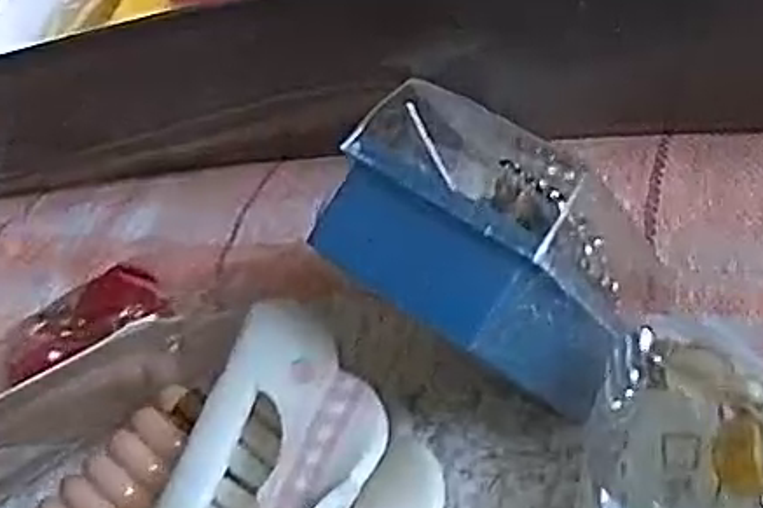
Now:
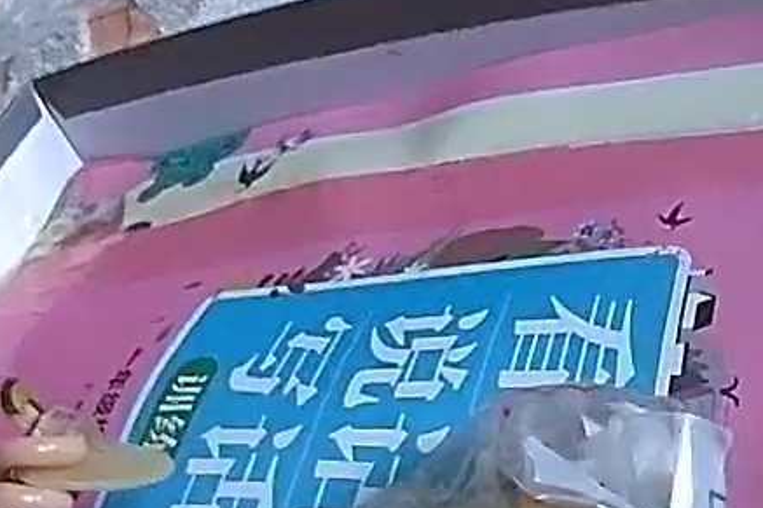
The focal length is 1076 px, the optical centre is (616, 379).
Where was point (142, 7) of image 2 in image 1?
out of view
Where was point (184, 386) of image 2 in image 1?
out of view
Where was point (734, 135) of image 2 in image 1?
out of view
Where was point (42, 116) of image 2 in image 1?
out of view
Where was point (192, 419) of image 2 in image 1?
out of view
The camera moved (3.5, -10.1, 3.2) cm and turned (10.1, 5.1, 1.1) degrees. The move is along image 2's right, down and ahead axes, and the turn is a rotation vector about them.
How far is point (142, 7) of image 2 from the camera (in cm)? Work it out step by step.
Same point in image 1: out of view, so can't triangulate
Depth by eye ~ 40.2 cm
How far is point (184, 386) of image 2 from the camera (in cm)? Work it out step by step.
Same point in image 1: out of view, so can't triangulate
Depth by eye ~ 22.7 cm
